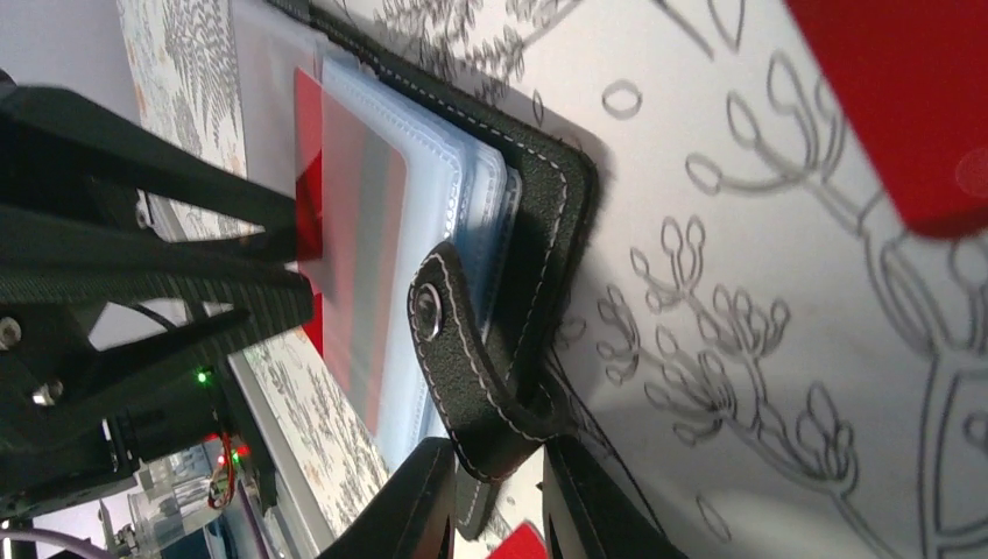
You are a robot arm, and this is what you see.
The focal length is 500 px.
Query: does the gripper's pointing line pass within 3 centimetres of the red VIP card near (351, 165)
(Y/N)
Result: N
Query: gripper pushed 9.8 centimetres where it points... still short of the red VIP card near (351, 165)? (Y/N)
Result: N
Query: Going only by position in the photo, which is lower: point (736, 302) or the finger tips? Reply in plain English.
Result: The finger tips are lower in the photo.
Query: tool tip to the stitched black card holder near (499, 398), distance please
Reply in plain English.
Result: Measured at the fingertips, my distance to the stitched black card holder near (499, 398) is 22 millimetres.
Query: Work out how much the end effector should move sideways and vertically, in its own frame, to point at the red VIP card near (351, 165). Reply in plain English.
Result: The sideways and vertical offset from the gripper's axis to the red VIP card near (351, 165) is 37 millimetres to the left and 47 millimetres up.
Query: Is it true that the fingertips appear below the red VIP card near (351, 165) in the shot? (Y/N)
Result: Y.
